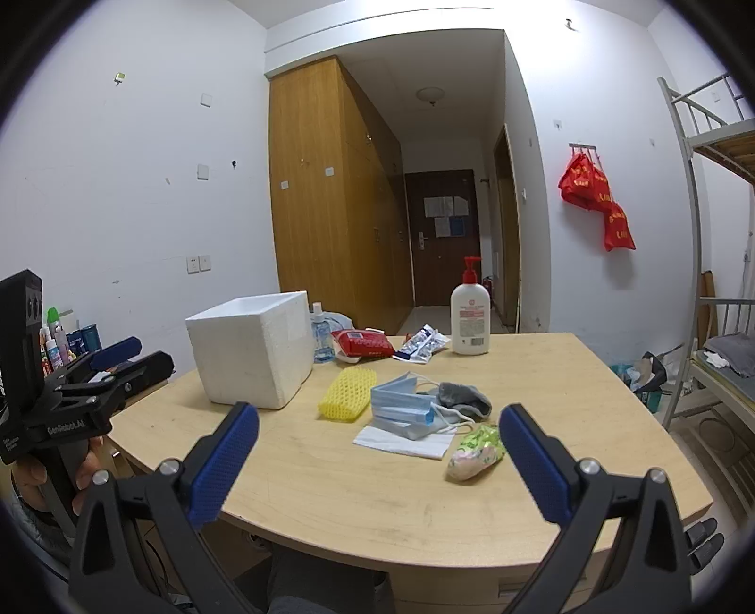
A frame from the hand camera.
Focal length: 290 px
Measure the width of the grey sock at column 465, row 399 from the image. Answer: 38mm
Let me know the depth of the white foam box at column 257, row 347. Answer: 405mm
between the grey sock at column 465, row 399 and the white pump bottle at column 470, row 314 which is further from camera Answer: the white pump bottle
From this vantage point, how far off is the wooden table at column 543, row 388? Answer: 408mm
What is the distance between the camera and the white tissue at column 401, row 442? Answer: 331mm
